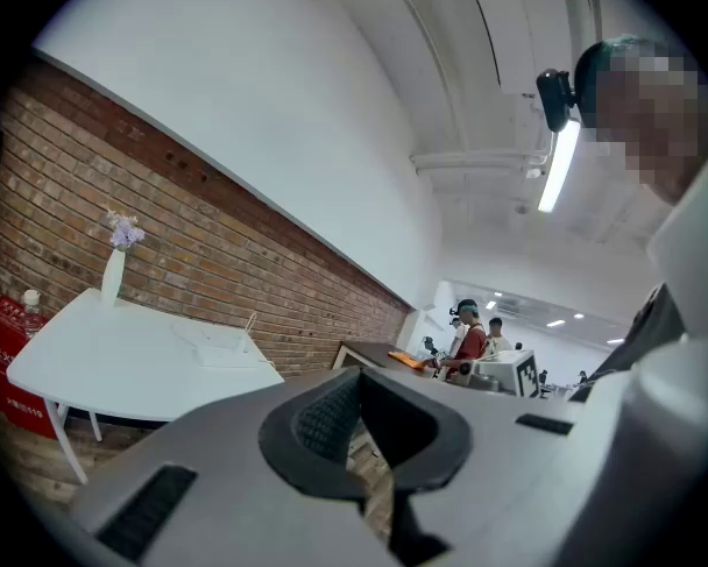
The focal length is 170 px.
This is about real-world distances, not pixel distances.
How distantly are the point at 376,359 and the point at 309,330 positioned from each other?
0.674 metres

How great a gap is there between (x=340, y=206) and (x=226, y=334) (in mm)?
991

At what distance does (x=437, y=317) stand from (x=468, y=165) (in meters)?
3.418

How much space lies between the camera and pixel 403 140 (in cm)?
146.0

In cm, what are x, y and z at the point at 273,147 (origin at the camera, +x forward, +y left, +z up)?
(67.1, 38.8, 64.4)

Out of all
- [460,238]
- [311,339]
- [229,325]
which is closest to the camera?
[229,325]

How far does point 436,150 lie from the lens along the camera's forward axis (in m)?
1.701

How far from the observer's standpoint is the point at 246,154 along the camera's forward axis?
0.597 metres

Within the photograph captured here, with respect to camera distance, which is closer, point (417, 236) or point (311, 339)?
point (311, 339)

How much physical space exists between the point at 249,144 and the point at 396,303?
7.632ft

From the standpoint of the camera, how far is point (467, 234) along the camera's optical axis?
2.868m

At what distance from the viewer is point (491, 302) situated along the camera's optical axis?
4.701 m

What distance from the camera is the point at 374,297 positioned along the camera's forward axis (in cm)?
195.2

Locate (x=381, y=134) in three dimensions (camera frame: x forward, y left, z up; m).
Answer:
(1.199, -0.220, 1.250)

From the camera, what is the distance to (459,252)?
2909mm

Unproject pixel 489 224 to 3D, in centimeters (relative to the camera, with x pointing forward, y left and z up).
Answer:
(257.2, -241.3, 106.1)

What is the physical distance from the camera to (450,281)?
2937 mm

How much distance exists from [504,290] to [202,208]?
3.686 meters

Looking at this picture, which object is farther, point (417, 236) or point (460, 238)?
point (460, 238)

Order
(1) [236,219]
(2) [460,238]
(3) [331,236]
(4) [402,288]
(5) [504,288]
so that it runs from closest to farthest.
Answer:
1. (1) [236,219]
2. (3) [331,236]
3. (4) [402,288]
4. (5) [504,288]
5. (2) [460,238]

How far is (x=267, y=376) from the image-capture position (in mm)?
577

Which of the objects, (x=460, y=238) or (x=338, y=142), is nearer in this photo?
(x=338, y=142)

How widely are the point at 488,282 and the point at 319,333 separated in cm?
284.7
